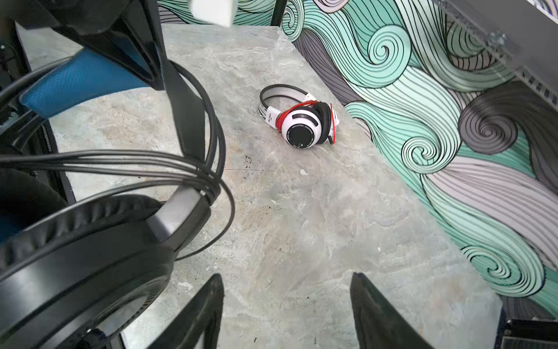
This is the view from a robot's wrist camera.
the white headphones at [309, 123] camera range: 45.0 cm
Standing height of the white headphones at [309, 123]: 9.8 cm
